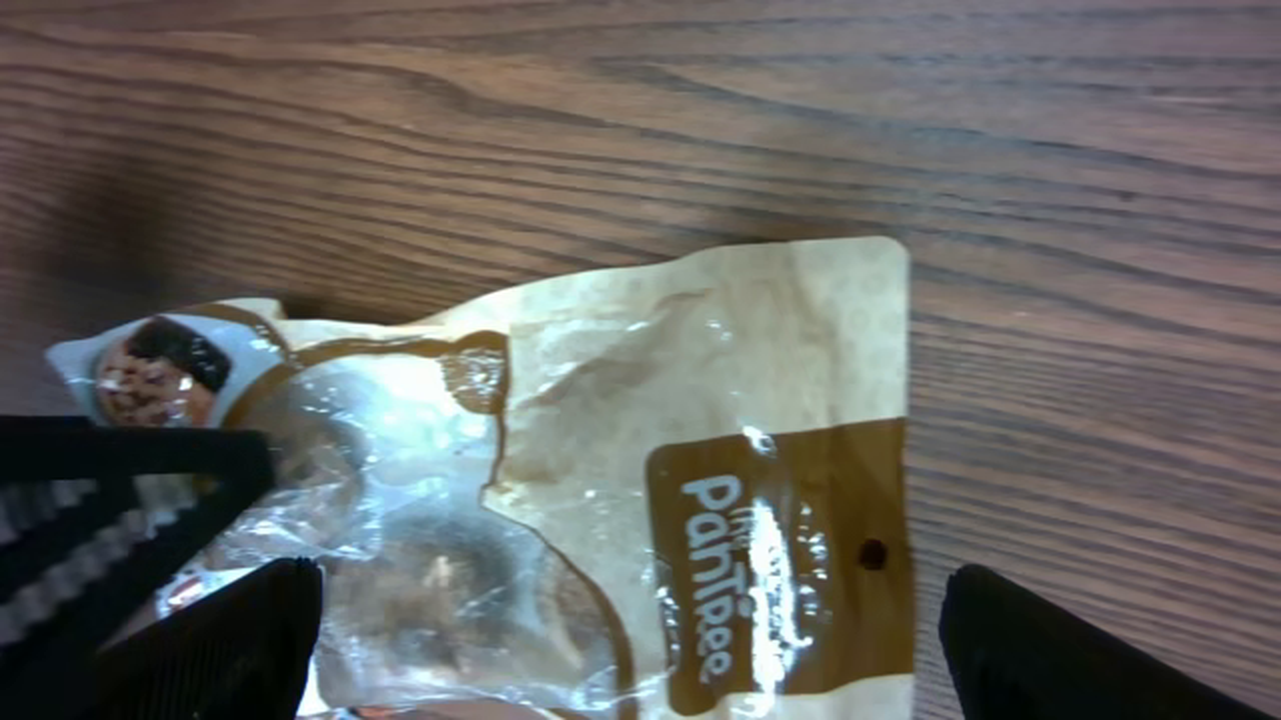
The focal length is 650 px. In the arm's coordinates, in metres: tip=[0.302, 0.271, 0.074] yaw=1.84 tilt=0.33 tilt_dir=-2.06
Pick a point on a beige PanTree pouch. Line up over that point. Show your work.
Beige PanTree pouch: pixel (589, 497)
Where the gripper would land: (698, 456)
Error right in the image ≈ -0.027 m
Error up in the image ≈ -0.013 m
Image right, in the arm's axes = (cos(yaw), sin(yaw)) = (cos(1.84), sin(1.84)) = (-0.266, 0.964)
Image up, in the arm's axes = (-sin(yaw), cos(yaw)) = (-0.964, -0.266)
Move = error right * image right + error up * image up = -0.027 * (-0.266, 0.964) + (-0.013) * (-0.964, -0.266) = (0.020, -0.023) m
Goal = tip + move = (0.302, 0.271) + (0.020, -0.023) = (0.322, 0.248) m
Distance to move = sqrt(0.020^2 + (-0.023)^2) = 0.030 m
Lined up before moving (within 0.02 m)? 0.030 >= 0.02, so no
